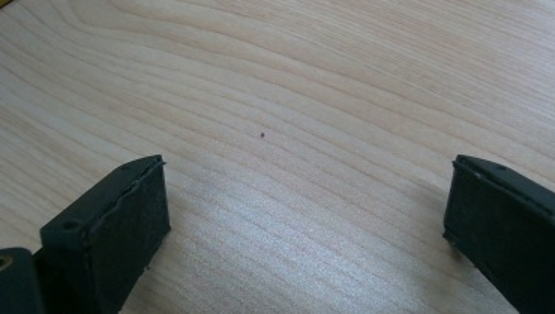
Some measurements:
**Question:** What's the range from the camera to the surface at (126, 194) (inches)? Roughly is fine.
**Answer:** 3 inches

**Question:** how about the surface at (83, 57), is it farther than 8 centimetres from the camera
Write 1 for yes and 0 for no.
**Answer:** 1

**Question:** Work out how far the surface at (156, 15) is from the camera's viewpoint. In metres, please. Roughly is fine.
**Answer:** 0.14 metres

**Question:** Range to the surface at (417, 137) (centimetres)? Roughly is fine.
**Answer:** 11 centimetres

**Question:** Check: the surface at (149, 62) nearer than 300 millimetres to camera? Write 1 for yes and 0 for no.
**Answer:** 1

